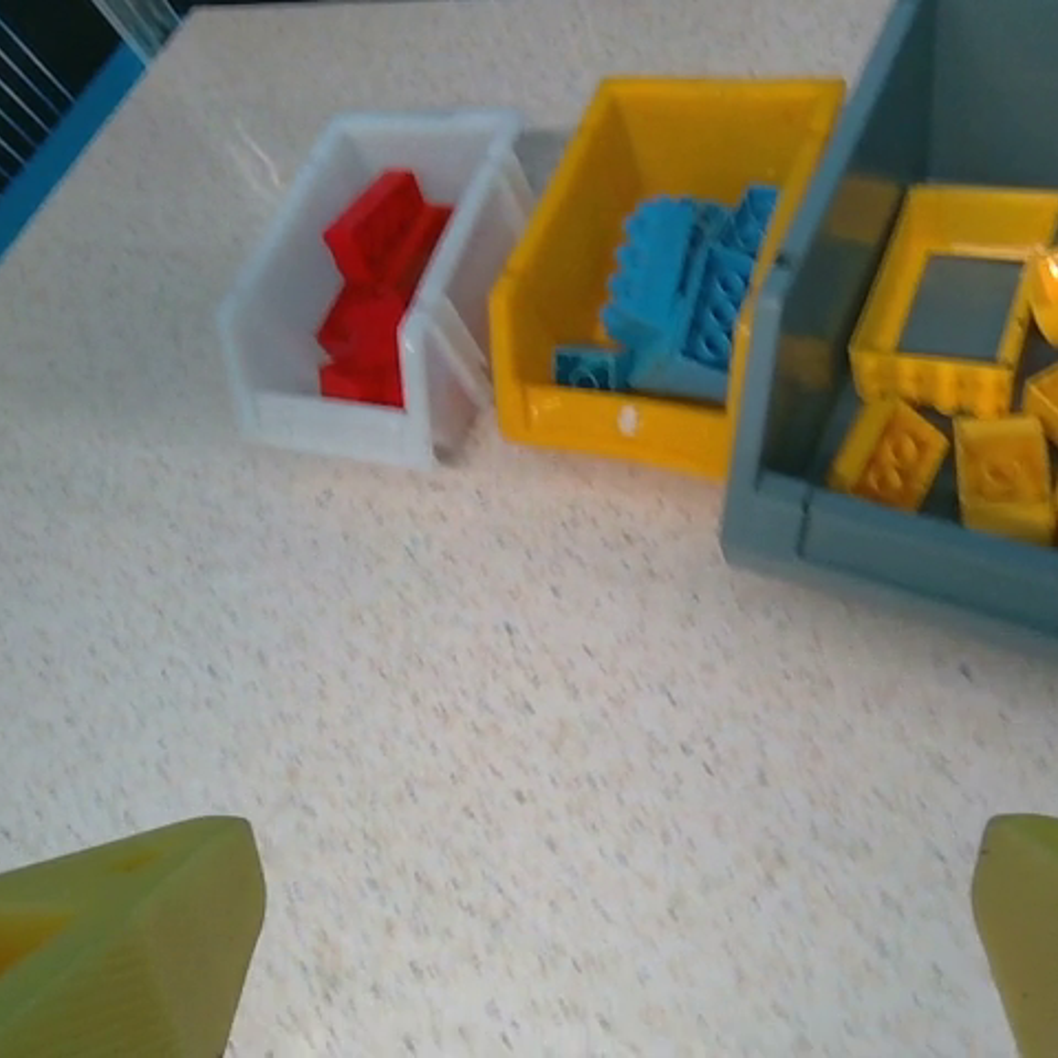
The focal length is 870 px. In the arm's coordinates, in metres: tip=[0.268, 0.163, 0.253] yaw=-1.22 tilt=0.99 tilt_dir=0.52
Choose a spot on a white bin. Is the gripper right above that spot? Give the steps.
White bin: at (459, 153)
Going straight down, the gripper lands at: (795, 962)
Gap right in the image ≈ -0.124 m
Gap up in the image ≈ 0.382 m
Image right, in the arm's axes = (cos(yaw), sin(yaw)) = (cos(-1.22), sin(-1.22)) = (0.344, -0.939)
Image up, in the arm's axes = (-sin(yaw), cos(yaw)) = (0.939, 0.344)
Move = gap right · image right + gap up · image up = -0.124 · (0.344, -0.939) + 0.382 · (0.939, 0.344) = (0.316, 0.248) m
Goal = tip + move = (0.268, 0.163) + (0.316, 0.248) = (0.584, 0.411) m
Distance to move = √(0.316² + 0.248²) = 0.402 m
Lined up (within 0.02 m)? 0.402 ≥ 0.02, so no
